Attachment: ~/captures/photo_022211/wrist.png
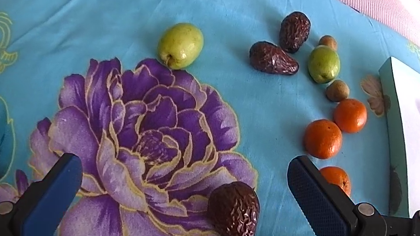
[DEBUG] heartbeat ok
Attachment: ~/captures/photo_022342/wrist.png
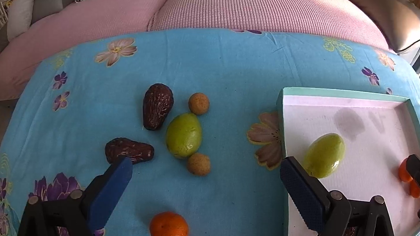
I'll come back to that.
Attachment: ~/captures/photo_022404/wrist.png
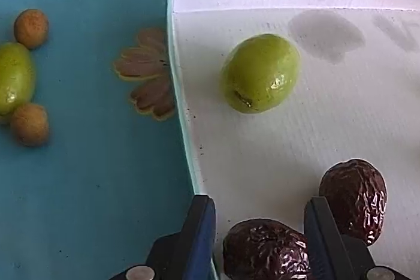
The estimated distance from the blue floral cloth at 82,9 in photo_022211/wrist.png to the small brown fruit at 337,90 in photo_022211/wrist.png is 29.7 cm.
